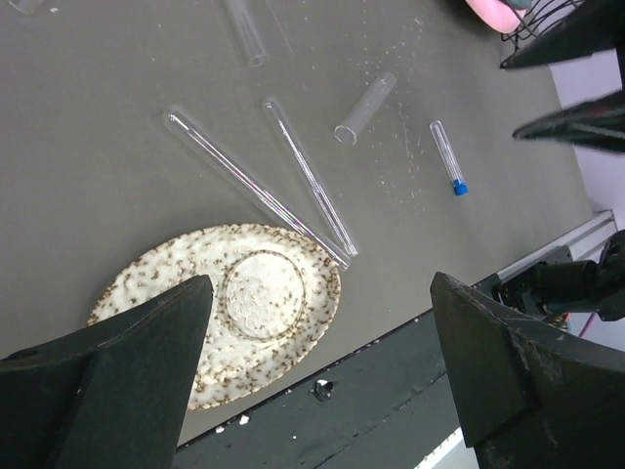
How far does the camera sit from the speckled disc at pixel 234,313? About 26.5 cm.
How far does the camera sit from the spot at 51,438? About 6.6 cm.
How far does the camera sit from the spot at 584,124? About 26.7 cm.
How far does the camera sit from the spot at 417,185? About 40.0 cm.
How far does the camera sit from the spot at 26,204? About 21.3 cm.
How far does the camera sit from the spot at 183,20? About 28.3 cm.
